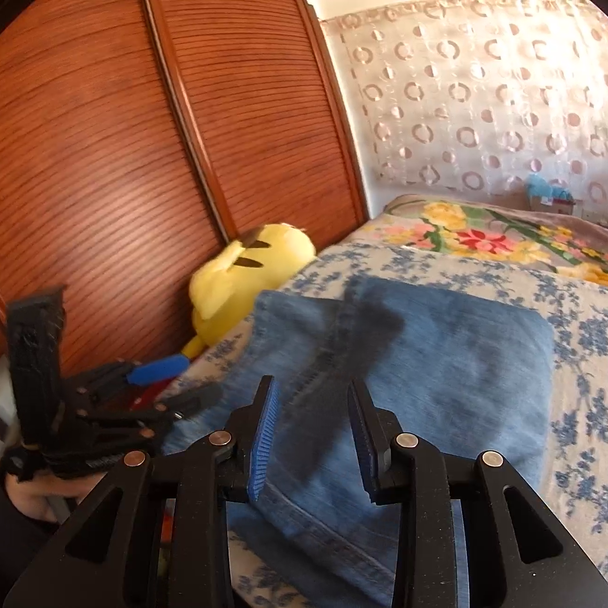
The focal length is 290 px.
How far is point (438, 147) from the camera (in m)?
1.621
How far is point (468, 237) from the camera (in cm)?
96.6
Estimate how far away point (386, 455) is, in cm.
7.1
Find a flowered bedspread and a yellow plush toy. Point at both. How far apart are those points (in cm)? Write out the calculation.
Flowered bedspread: pixel (541, 248), depth ≈ 78.7 cm
Yellow plush toy: pixel (273, 252), depth ≈ 73.6 cm
Difference in the image plane ≈ 94.2 cm
Depth difference = 78.7 − 73.6 = 5.1 cm
Distance = √(difference in the image plane² + depth difference²) = √(94.2² + 5.1²) = 94.3 cm
